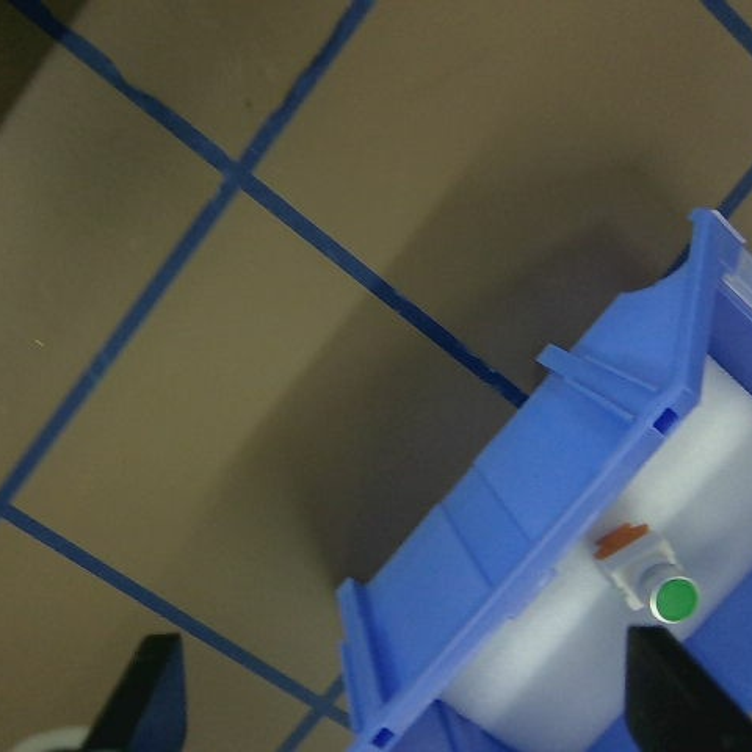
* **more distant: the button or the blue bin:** button
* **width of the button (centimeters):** 3
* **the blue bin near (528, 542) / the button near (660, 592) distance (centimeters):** 15
